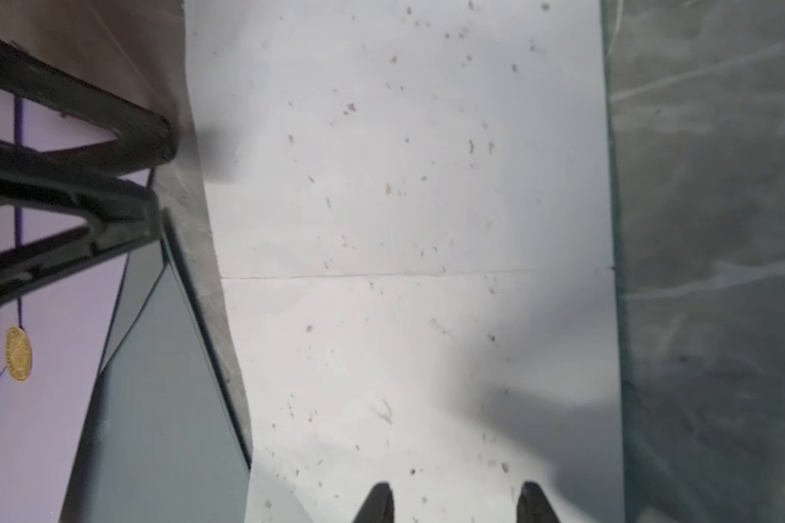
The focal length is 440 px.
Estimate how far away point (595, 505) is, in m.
0.105
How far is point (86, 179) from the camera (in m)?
0.113
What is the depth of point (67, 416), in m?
0.193
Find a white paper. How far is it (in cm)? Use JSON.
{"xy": [396, 57], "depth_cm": 11.2}
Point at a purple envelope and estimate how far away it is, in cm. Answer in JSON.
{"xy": [12, 422], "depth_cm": 21.3}
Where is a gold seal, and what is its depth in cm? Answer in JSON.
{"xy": [17, 340], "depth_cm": 20.4}
